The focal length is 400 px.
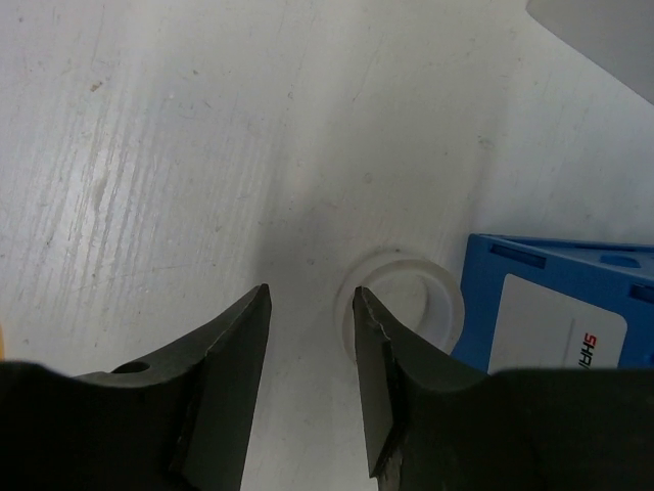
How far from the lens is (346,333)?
168 mm

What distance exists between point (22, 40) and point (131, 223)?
67mm

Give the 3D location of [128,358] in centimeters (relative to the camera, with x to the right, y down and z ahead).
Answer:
(-7.8, 4.2, 15.6)

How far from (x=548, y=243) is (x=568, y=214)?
0.020 metres

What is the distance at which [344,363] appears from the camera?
0.174 m

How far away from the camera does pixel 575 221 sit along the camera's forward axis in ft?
0.601

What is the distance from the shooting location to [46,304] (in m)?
0.146

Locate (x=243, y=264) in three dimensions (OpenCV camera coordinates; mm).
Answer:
(-33, 5, 158)

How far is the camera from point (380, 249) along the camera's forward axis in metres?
0.167

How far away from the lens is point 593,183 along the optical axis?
0.181 meters

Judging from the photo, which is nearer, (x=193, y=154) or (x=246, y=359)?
(x=246, y=359)

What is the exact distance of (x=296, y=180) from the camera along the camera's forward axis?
0.156 metres

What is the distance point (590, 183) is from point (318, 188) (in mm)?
126

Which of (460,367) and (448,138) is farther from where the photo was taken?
(448,138)

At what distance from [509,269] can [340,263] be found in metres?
0.064

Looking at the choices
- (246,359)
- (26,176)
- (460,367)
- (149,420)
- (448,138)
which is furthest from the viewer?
(448,138)

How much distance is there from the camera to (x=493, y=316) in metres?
0.153

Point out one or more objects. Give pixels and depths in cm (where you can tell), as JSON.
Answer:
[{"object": "white ring", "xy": [404, 297]}, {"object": "blue file rack", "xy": [552, 307], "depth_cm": 12.4}]
